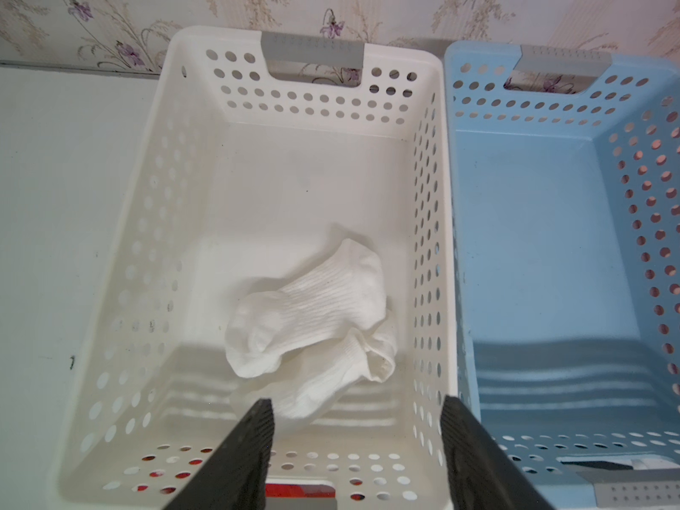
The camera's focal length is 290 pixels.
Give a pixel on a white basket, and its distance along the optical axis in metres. x=155, y=230, 0.211 m
